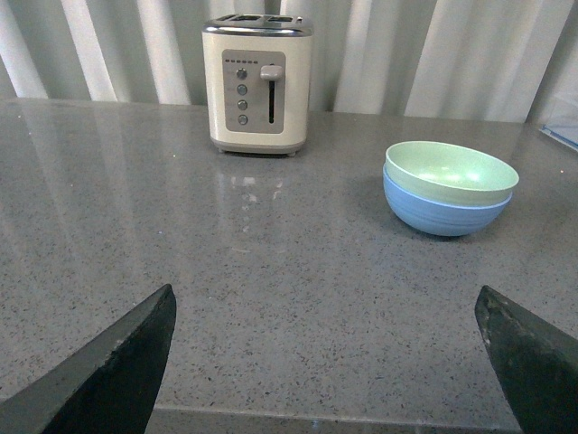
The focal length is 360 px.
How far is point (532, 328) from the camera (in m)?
0.08
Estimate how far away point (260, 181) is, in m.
0.50
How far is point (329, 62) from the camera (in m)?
0.75
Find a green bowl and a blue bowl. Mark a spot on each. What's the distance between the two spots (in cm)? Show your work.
Green bowl: at (440, 172), depth ≈ 44.3 cm
Blue bowl: at (428, 216), depth ≈ 35.3 cm
Offset across the image ≈ 7.5 cm
Depth offset = 44.3 - 35.3 = 9.0 cm
Distance = sqrt(offset across the image^2 + depth offset^2) = sqrt(7.5^2 + 9.0^2) = 11.7 cm
